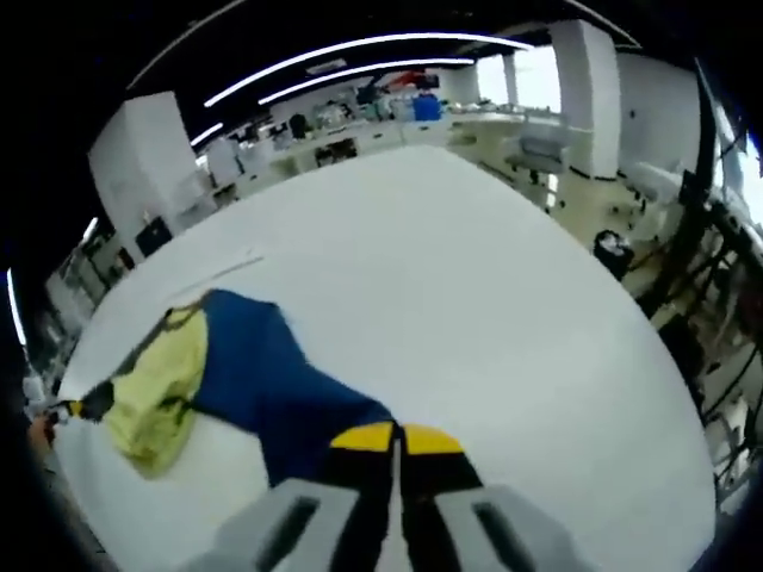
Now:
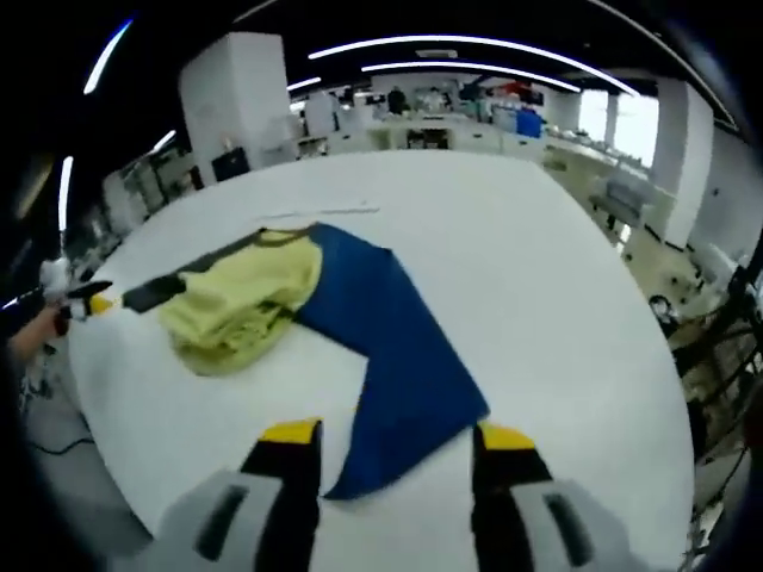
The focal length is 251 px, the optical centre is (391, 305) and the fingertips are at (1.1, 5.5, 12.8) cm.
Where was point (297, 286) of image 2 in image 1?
[189, 373]
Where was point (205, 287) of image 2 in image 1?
[124, 396]
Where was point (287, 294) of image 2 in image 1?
[182, 385]
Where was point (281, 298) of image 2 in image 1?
[178, 391]
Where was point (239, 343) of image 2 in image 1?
[156, 446]
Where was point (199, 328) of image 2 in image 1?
[127, 438]
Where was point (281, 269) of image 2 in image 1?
[179, 356]
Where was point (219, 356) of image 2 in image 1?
[151, 460]
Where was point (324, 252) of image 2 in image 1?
[210, 325]
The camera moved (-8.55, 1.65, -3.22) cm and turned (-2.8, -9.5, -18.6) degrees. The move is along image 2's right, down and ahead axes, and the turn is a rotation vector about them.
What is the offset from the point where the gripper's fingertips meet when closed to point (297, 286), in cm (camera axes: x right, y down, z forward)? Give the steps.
Match in image 1: (189, 373)
Lens distortion: too large to triangulate
Depth by eye ~ 25.4 cm
Right of the camera ~ -10.1 cm
Down from the camera ~ -2.0 cm
Offset = (right, down, depth) - fingertips = (-10.1, -2.0, 25.4) - (1.1, 5.5, 12.8) = (-11.2, -7.5, 12.6) cm
Would the fingertips close on that exact spot? no
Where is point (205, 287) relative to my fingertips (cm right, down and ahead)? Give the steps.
Match in image 1: (124, 396)
Lens distortion: too large to triangulate
Depth by eye ~ 23.7 cm
Right of the camera ~ -22.0 cm
Down from the camera ~ -2.1 cm
Offset = (right, down, depth) - fingertips = (-22.0, -2.1, 23.7) - (1.1, 5.5, 12.8) = (-23.1, -7.6, 10.9) cm
Would the fingertips close on that exact spot? no
